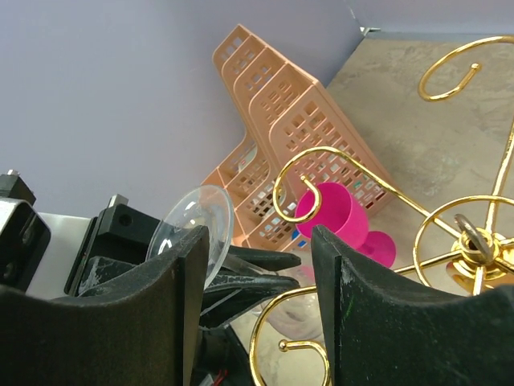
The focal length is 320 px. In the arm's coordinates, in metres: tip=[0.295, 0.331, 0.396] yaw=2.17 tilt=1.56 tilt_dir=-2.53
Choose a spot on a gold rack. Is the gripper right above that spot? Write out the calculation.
Gold rack: pixel (480, 255)
Where the gripper would land: (454, 357)
Error right in the picture ≈ 0.078 m
Error up in the picture ≈ -0.017 m (measured parallel to the ground, though from here the point appears above the landing spot)
Picture right, in the arm's axes = (cos(yaw), sin(yaw)) = (cos(2.17), sin(2.17)) = (-0.564, 0.826)
Picture up, in the arm's axes = (-sin(yaw), cos(yaw)) = (-0.826, -0.564)
Move = error right × picture right + error up × picture up = 0.078 × (-0.564, 0.826) + (-0.017) × (-0.826, -0.564) = (-0.030, 0.074) m
Goal = tip + move = (0.295, 0.331) + (-0.030, 0.074) = (0.265, 0.405) m
Length of the move = √((-0.030)² + 0.074²) = 0.080 m
Lined up (within 0.02 m)? 0.080 ≥ 0.02, so no
